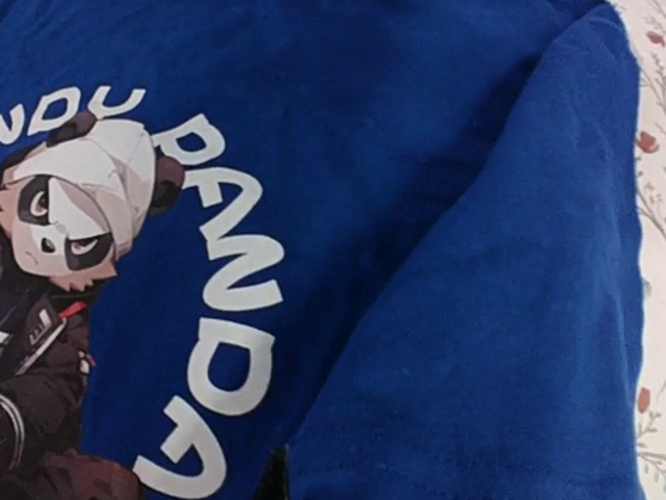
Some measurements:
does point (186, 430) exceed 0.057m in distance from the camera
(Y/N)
Y.
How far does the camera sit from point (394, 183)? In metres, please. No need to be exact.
~0.16m.
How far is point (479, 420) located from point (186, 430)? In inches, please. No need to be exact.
~3in.
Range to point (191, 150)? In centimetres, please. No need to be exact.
~18cm.
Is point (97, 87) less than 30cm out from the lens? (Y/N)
Y.
